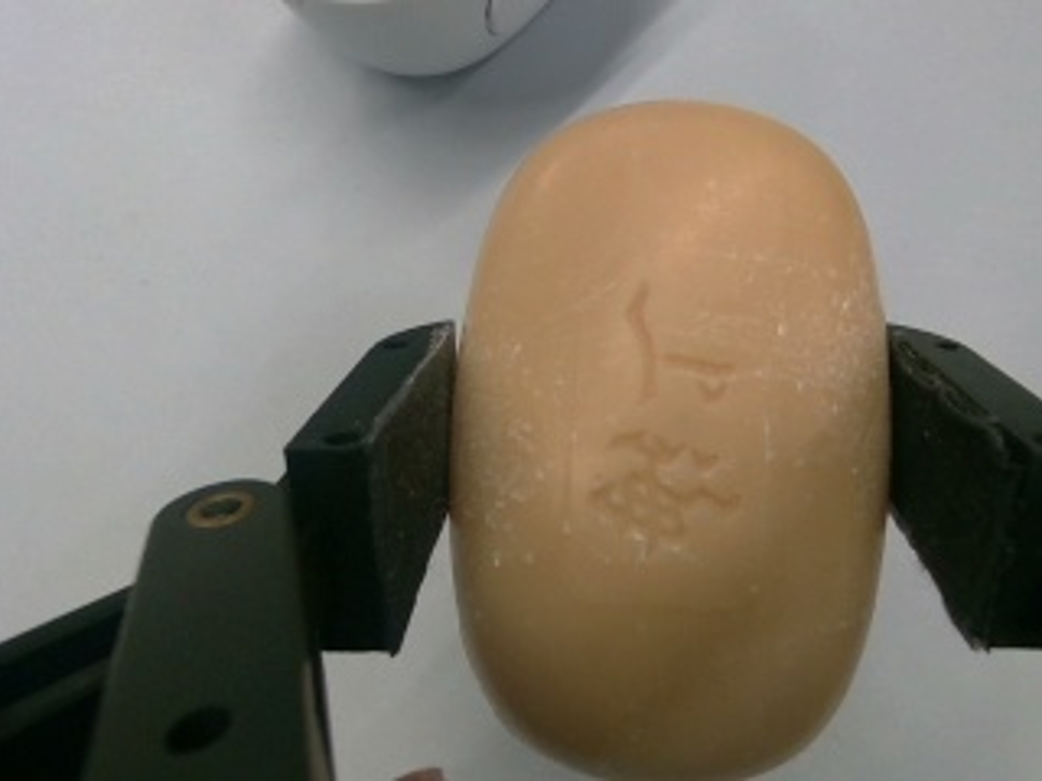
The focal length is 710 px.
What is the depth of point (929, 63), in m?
0.21
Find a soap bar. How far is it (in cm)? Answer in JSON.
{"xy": [669, 447], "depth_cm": 7.5}
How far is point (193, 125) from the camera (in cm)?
21.2
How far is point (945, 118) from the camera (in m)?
0.21
